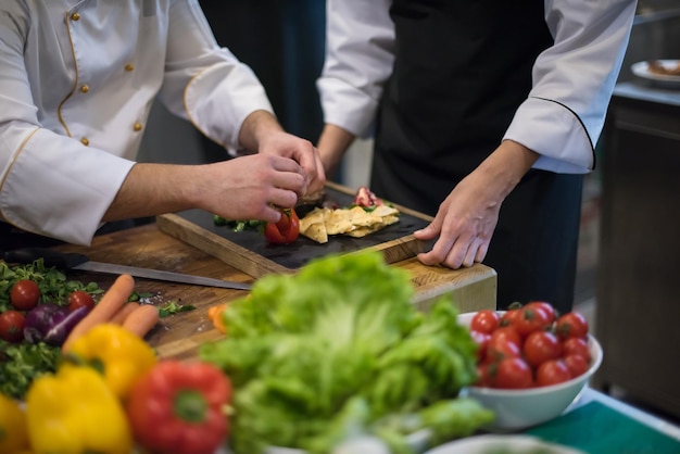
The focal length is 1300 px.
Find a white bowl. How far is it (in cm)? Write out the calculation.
Location: (531, 398)
Opposite edges: (462, 394), (601, 363)
Size in the image = √((601 - 462)² + (394 - 363)²) = 142 px
Real size ≈ 18.2 cm
Depth = focal length · real size / size in the image = 1300 · 18.2 / 142 = 166.6 cm
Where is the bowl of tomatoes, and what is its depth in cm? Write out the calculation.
Location: (530, 363)
Opposite edges: (465, 394), (589, 331)
Size in the image = √((589 - 465)² + (394 - 331)²) = 139 px
Real size ≈ 18.0 cm
Depth = focal length · real size / size in the image = 1300 · 18.0 / 139 = 168.3 cm
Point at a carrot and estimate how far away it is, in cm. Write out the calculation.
Location: (103, 307)
Opposite edges: (62, 350), (133, 278)
Size in the image = √((133 - 62)² + (350 - 278)²) = 101 px
Real size ≈ 14.7 cm
Depth = focal length · real size / size in the image = 1300 · 14.7 / 101 = 189.2 cm
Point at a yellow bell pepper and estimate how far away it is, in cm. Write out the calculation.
Location: (114, 355)
Opposite edges: (76, 339), (148, 369)
Size in the image = √((148 - 76)² + (369 - 339)²) = 78 px
Real size ≈ 9.5 cm
Depth = focal length · real size / size in the image = 1300 · 9.5 / 78 = 158.3 cm
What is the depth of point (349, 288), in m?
1.587
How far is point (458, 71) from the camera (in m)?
2.511
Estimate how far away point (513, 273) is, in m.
2.560
